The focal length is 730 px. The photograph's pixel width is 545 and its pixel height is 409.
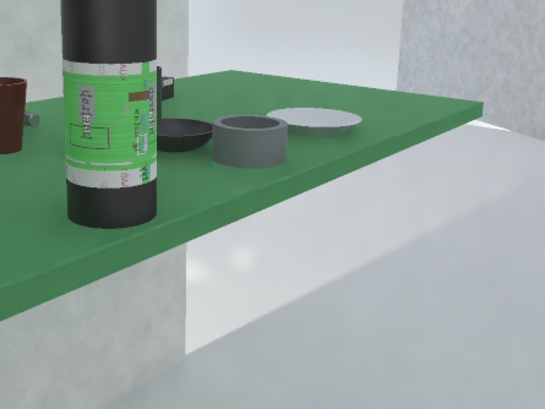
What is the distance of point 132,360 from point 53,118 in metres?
0.920

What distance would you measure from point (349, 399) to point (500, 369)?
1.566 feet

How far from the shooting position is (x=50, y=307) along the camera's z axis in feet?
5.285

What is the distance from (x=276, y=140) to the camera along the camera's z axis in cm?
90.4

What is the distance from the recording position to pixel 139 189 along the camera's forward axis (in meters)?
0.683

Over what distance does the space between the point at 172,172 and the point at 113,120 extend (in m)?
0.227

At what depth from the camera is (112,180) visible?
0.667 m

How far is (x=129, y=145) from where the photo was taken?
663mm

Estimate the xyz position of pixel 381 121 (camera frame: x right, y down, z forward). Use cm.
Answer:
(17.8, -13.6, 120.2)

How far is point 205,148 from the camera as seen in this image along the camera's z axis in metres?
0.987

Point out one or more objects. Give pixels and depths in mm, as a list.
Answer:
- bottle (109,69): 634 mm
- bowl (181,129): 1024 mm
- plate (316,119): 1161 mm

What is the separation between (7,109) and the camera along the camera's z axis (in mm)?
898

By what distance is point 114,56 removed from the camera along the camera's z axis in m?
0.632

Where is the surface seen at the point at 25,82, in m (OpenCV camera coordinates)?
(-0.317, -0.156, 0.910)
